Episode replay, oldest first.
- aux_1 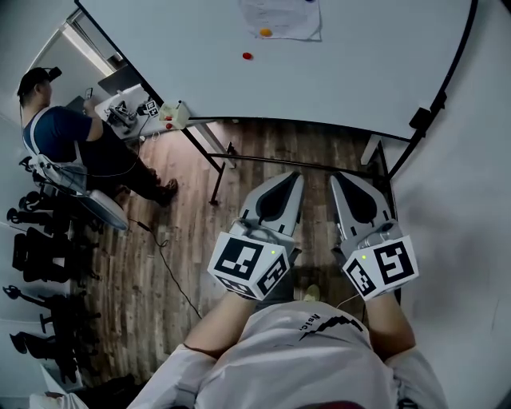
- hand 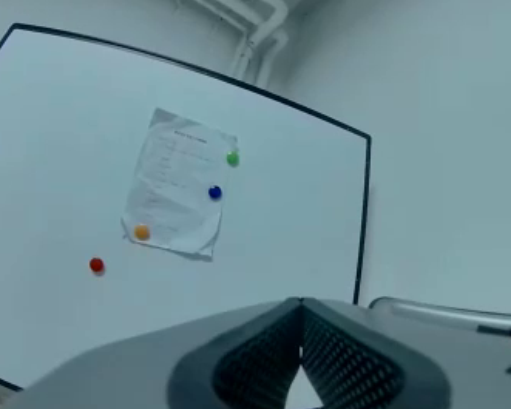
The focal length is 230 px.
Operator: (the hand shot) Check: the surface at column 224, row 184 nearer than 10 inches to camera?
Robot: no
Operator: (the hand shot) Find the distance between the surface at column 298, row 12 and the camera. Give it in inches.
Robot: 71.9
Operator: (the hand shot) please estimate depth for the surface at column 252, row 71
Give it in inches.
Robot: 64.0
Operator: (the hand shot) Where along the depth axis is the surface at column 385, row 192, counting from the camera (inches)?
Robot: 32.9
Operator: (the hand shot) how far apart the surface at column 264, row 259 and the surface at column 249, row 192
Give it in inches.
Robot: 6.7
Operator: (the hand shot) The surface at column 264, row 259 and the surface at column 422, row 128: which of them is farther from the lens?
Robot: surface at column 422, row 128
